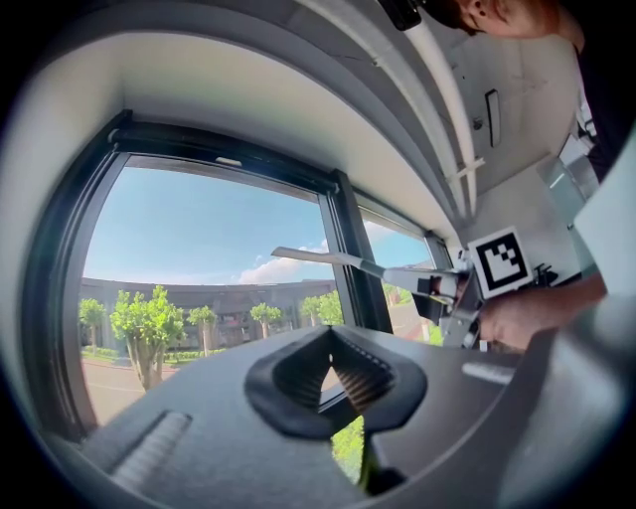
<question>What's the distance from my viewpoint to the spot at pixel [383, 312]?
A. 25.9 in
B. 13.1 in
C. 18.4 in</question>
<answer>C. 18.4 in</answer>
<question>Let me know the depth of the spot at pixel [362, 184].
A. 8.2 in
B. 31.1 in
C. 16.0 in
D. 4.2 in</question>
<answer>B. 31.1 in</answer>
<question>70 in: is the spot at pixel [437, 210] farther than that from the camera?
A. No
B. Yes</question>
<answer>A. No</answer>
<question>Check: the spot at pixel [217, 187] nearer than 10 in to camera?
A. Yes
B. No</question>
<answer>B. No</answer>
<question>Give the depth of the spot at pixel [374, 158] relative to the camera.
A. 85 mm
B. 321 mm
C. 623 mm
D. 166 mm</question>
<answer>C. 623 mm</answer>
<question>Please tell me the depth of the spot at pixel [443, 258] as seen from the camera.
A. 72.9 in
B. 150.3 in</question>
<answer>A. 72.9 in</answer>
